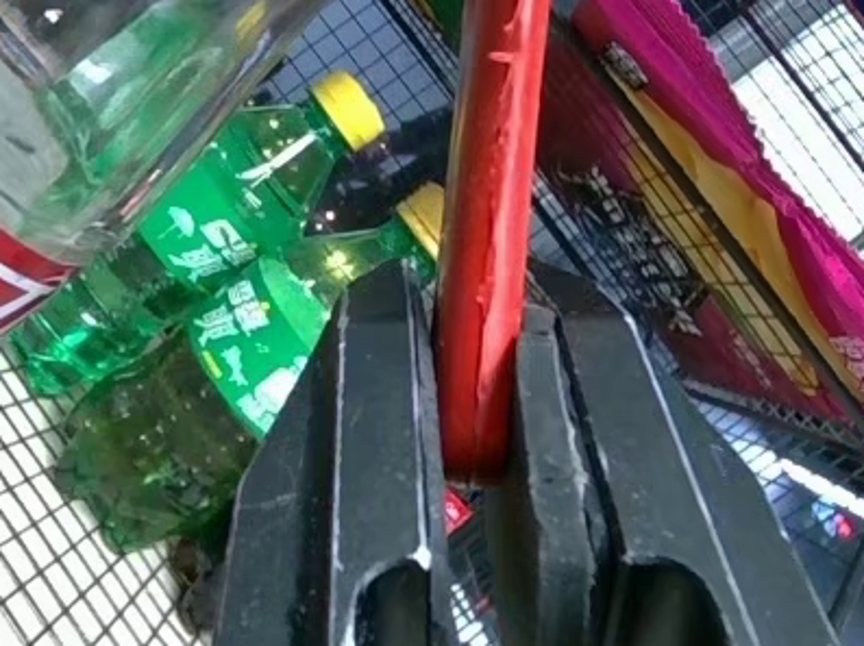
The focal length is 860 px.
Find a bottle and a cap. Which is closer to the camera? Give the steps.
Bottle: at (168, 433), depth ≈ 26.8 cm
Cap: at (362, 129), depth ≈ 32.5 cm
Comparison: 26.8 < 32.5
Closer: bottle
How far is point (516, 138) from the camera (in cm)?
7.8
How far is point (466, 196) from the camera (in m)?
0.078
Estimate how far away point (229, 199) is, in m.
0.299
